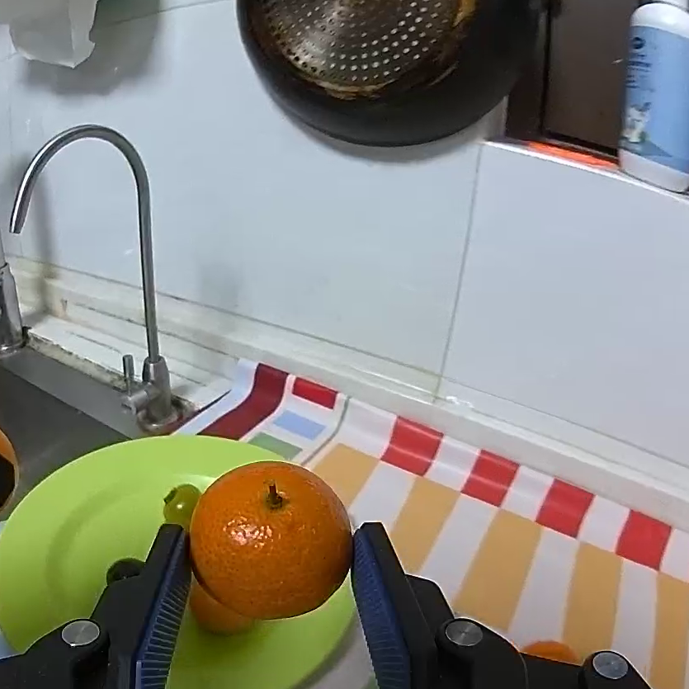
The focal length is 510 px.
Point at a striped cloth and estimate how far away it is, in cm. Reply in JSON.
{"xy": [592, 574], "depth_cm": 28.8}
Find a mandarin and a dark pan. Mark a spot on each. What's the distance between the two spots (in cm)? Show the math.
Mandarin: at (270, 540), depth ≈ 10.8 cm
Dark pan: at (389, 15), depth ≈ 24.3 cm
Gap across the image ≈ 27.9 cm
Depth gap = 24.3 - 10.8 = 13.5 cm
Total distance = √(gap across the image² + depth gap²) = √(27.9² + 13.5²) = 31.0 cm
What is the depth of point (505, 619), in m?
0.264
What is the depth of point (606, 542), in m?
0.311
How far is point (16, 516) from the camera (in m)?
0.292
